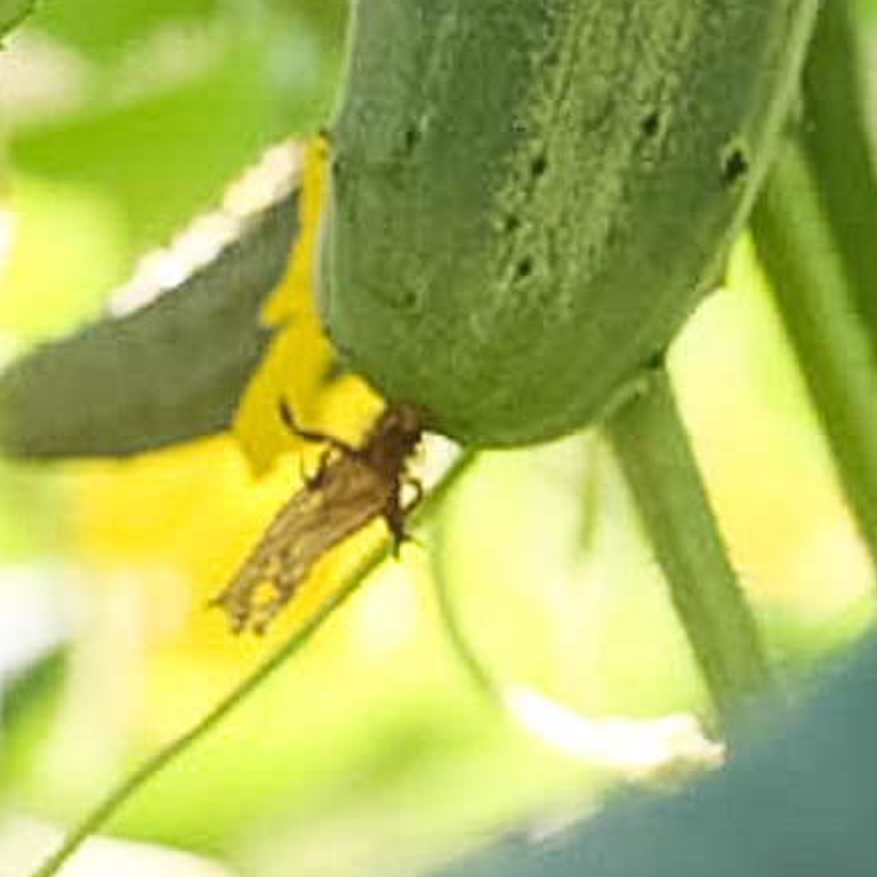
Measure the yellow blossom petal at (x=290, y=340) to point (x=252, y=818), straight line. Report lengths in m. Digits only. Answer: 0.23
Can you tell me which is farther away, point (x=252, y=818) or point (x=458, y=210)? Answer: point (x=252, y=818)
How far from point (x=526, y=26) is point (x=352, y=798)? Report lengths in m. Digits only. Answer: 0.31
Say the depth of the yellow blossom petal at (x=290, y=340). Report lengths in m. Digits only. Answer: 0.52
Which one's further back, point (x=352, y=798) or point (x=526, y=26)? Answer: point (x=352, y=798)
